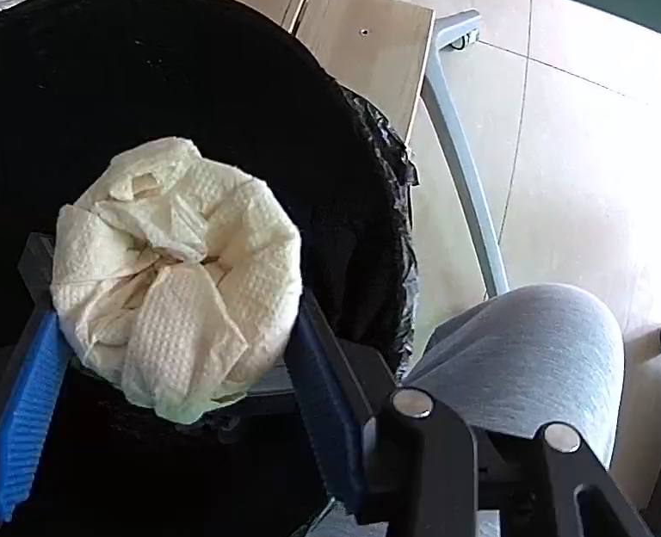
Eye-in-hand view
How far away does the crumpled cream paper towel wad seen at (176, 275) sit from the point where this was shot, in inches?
Close to 4.0in.
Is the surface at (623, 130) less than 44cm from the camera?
No
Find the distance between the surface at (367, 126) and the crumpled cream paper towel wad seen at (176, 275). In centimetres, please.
Best guess: 8.4cm.
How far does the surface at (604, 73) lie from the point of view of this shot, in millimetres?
Maybe 976mm.
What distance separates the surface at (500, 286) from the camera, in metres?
I'd estimate 0.786m.
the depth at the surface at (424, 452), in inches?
I'd estimate 3.0in.
